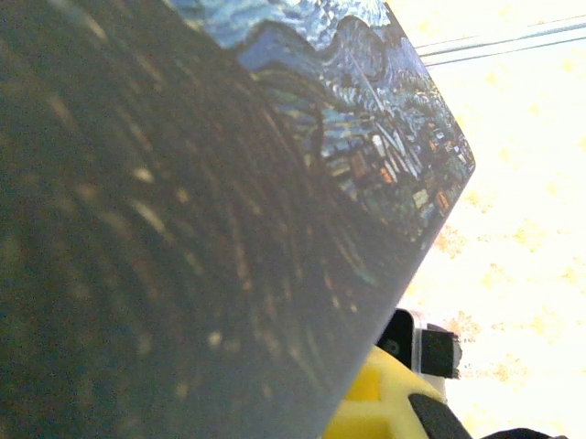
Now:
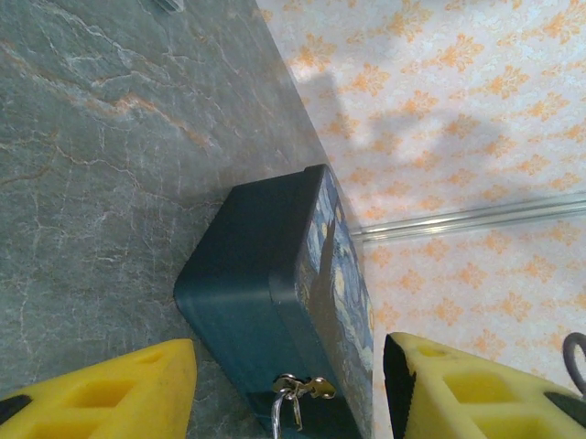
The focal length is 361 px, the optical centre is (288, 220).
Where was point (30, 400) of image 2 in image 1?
on the gripper
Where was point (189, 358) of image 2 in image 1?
on the gripper
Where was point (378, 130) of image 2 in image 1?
out of view
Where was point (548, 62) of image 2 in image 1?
out of view
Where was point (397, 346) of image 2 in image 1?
on the gripper
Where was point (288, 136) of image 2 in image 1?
out of view
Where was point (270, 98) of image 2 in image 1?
out of view
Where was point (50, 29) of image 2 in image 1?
out of view
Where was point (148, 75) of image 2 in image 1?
out of view
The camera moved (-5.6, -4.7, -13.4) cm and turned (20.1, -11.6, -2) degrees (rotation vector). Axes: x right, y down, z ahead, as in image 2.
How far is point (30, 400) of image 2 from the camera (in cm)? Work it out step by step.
Same point in image 1: it moves with the camera, so can't triangulate
Depth by eye ≈ 6.3 cm
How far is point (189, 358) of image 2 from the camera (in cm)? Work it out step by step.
Same point in image 1: it moves with the camera, so can't triangulate
Depth by eye ≈ 8.5 cm
